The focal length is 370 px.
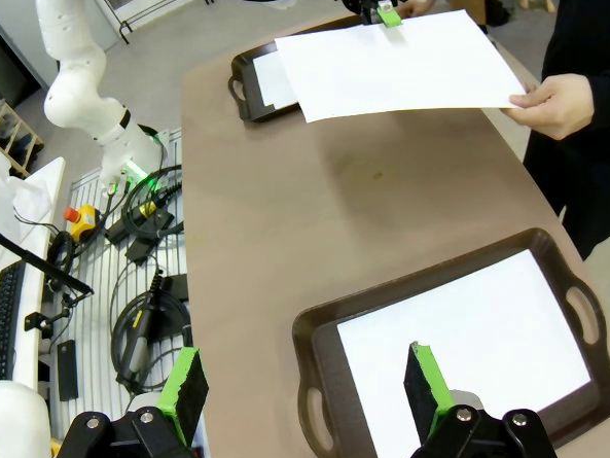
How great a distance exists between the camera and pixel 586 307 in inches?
15.54

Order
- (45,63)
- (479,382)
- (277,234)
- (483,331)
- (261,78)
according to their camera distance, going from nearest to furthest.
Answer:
(479,382)
(483,331)
(277,234)
(261,78)
(45,63)

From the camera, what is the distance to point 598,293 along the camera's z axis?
0.380m

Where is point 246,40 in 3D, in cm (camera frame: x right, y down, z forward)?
(-49.0, -159.1, 282.9)

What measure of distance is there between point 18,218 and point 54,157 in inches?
92.06

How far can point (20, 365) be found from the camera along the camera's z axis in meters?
0.697

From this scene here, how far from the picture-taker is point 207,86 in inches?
35.34

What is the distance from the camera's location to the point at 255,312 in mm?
541

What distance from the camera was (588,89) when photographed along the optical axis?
0.348 m

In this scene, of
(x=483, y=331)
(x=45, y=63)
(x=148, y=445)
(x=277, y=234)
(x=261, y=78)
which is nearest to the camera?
(x=148, y=445)

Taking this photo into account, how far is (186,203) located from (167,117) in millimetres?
2148

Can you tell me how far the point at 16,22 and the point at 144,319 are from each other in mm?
4630

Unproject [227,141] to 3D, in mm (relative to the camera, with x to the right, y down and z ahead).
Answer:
(-162, -185, 757)

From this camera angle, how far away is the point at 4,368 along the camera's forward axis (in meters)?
0.679

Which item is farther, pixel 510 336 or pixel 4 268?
pixel 4 268

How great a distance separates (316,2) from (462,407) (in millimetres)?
3524

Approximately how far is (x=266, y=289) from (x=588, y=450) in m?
0.527

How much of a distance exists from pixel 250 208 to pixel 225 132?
9.02 inches

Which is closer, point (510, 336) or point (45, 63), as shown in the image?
point (510, 336)

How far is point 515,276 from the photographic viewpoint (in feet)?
1.500

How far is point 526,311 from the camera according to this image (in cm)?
42.9

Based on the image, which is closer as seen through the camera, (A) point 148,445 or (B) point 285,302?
(A) point 148,445

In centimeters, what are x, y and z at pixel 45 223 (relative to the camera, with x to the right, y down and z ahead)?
(-79.5, -2.2, 94.4)
